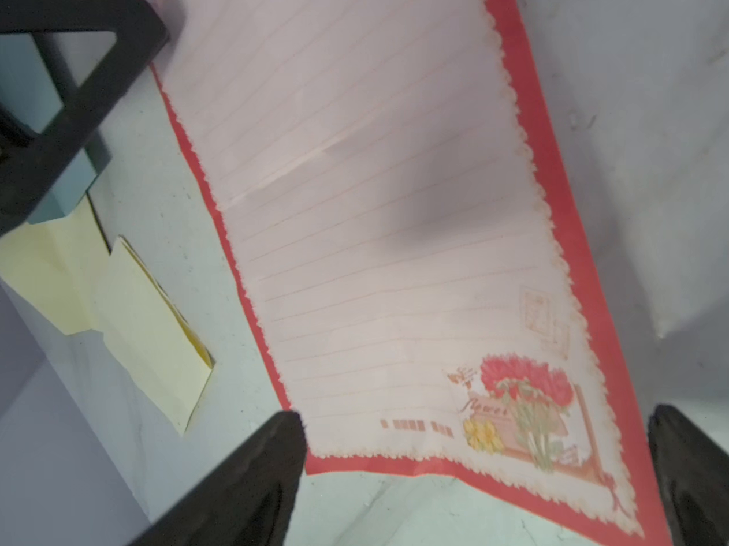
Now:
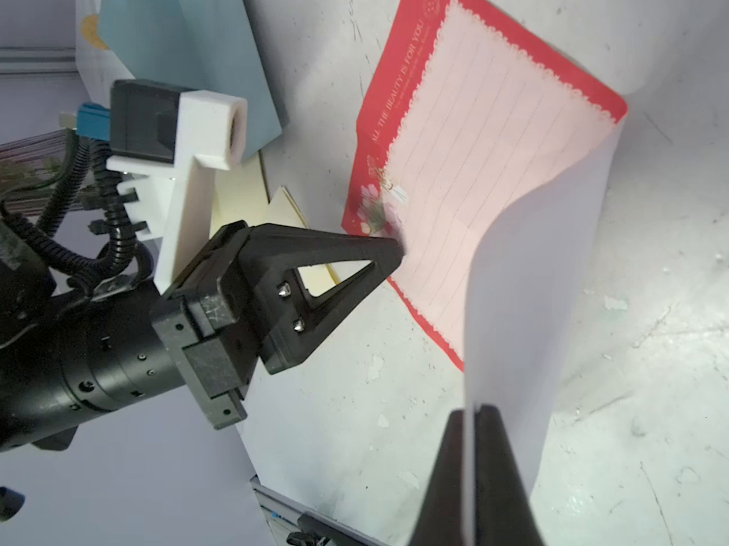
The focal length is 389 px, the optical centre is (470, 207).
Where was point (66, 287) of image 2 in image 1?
moved
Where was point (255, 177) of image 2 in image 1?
[90, 228]
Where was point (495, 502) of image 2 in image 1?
on the gripper
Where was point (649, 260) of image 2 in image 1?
[487, 294]
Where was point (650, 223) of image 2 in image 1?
[480, 250]
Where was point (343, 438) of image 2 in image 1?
hidden
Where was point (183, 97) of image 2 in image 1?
moved
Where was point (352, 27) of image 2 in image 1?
hidden
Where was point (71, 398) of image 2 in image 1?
out of view
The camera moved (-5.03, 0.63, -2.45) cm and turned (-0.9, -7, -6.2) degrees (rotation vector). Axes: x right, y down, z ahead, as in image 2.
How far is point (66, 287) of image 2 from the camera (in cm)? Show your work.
Match in image 1: it moved, so can't triangulate
Depth by eye ~ 19.2 cm
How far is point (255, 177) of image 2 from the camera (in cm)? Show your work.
Match in image 1: (90, 228)
Lens distortion: small
Without the rotation = (90, 228) rotated by (0.9, 7, 6.2) degrees = (174, 185)
Parallax in x = 174 - 255 = -81 px
Pixels from centre = 174 - 470 = -296 px
Depth = (focal length * move right - pixels from centre * move ahead) / parallax = (389 * (-5.03) - (-296) * (-2.45)) / (-81) = (-1956.67 - 725.2) / (-81) = -2681.87 / (-81) = 33.1 cm
